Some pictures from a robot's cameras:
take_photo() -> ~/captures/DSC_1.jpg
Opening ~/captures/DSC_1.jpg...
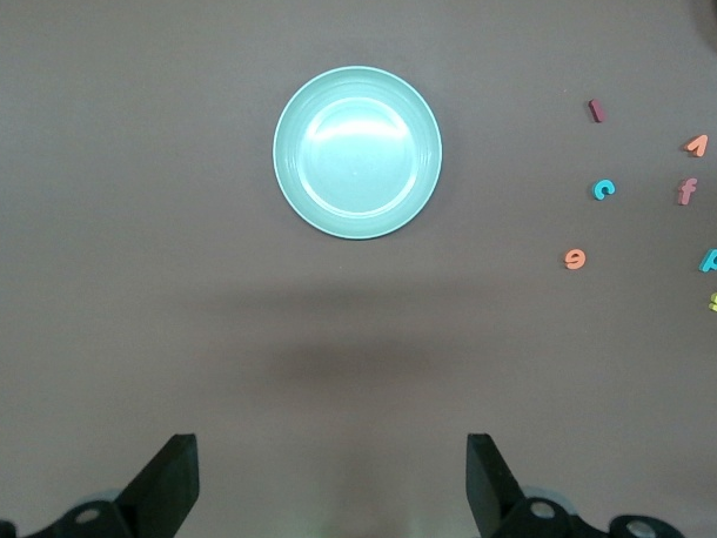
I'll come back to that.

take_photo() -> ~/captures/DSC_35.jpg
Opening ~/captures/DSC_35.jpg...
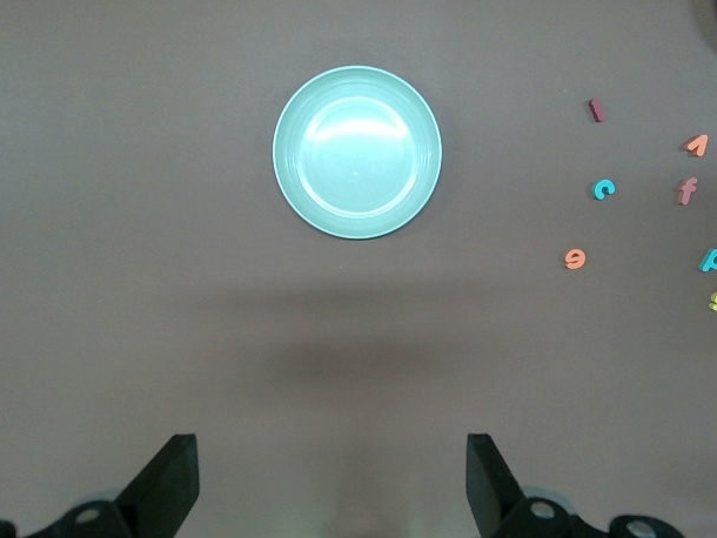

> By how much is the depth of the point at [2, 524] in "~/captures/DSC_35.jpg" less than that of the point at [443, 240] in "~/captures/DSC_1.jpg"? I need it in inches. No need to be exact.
19 inches
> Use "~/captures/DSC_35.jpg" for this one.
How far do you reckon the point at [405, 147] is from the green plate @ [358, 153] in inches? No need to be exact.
2 inches
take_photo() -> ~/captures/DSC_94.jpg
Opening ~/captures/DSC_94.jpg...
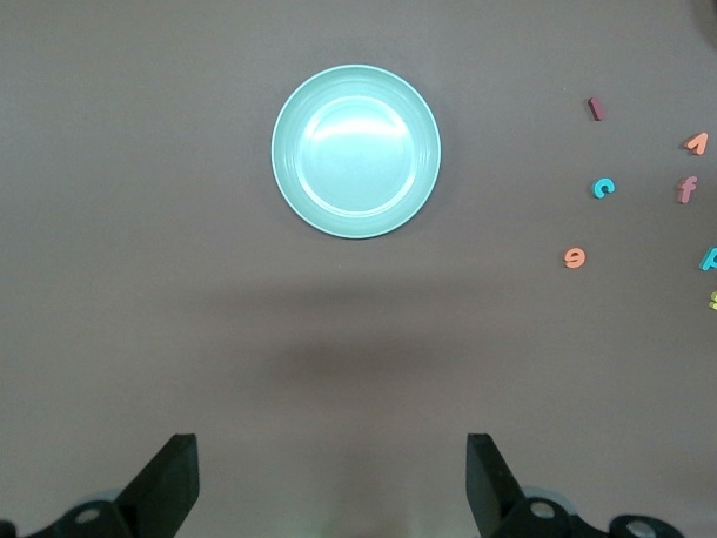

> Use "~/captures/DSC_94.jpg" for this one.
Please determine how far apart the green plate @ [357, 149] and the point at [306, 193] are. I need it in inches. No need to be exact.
3 inches
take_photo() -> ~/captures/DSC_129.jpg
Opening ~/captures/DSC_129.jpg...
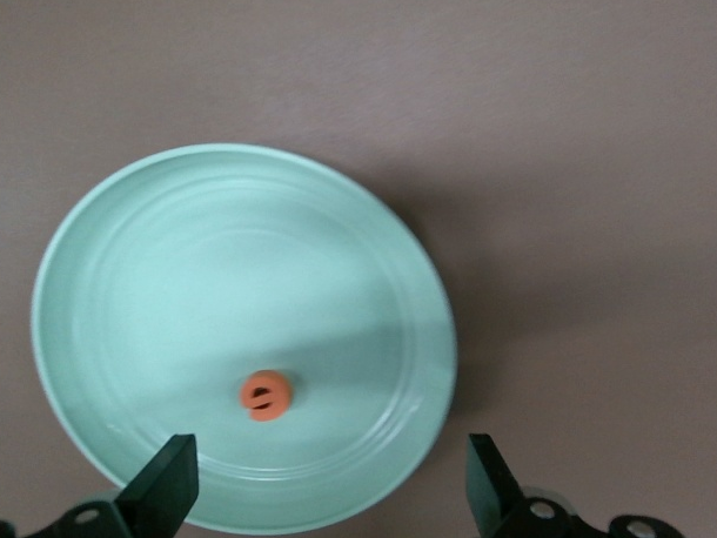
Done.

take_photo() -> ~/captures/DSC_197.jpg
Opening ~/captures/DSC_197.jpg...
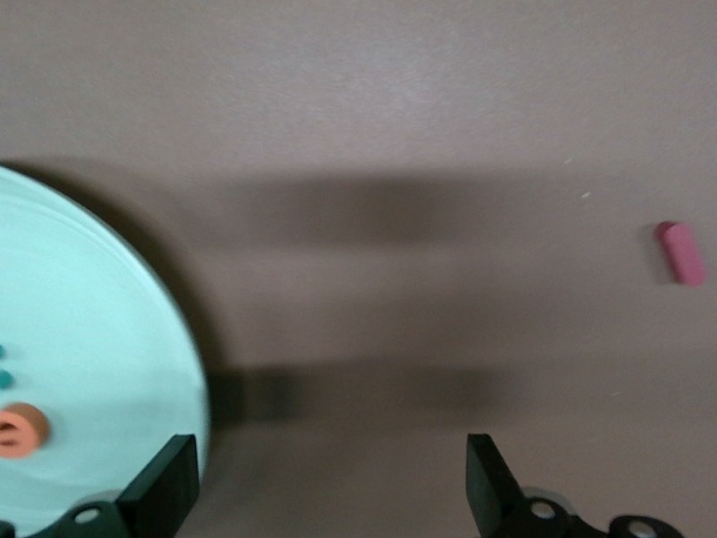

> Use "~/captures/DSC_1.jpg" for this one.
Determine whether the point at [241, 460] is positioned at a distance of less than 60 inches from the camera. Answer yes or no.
Yes
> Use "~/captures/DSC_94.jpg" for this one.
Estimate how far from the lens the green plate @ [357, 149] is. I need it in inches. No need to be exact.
21 inches
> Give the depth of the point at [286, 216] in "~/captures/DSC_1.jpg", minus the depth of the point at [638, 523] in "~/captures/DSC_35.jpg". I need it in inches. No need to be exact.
19 inches
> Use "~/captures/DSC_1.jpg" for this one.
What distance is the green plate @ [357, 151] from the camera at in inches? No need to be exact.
22 inches
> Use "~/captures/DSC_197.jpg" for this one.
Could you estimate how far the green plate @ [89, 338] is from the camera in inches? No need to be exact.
8 inches
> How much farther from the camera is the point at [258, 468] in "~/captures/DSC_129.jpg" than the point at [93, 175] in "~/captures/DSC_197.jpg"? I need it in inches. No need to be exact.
2 inches
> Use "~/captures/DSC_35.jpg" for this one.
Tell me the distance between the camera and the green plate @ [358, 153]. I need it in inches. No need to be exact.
22 inches
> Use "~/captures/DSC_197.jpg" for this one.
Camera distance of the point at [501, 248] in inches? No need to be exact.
7 inches
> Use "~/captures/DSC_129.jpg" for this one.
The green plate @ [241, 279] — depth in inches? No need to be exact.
9 inches
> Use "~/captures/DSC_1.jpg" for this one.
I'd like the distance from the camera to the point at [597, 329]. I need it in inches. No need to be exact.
23 inches
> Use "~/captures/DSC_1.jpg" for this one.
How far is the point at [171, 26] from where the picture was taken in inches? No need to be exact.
21 inches
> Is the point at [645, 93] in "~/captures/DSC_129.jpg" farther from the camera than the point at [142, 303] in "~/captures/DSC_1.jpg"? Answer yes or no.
No
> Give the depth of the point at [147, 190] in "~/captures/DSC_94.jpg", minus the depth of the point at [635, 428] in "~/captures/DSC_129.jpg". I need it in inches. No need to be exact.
13 inches
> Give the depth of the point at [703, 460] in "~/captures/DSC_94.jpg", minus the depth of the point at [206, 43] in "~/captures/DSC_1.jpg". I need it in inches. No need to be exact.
4 inches
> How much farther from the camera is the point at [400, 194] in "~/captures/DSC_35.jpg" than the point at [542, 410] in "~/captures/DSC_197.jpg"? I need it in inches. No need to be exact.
14 inches
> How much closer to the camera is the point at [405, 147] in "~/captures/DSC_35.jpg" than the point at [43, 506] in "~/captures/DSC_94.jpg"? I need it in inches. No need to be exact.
3 inches
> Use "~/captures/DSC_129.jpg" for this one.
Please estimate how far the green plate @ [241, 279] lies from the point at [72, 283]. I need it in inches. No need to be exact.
3 inches
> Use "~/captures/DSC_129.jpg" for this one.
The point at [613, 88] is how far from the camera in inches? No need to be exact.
8 inches
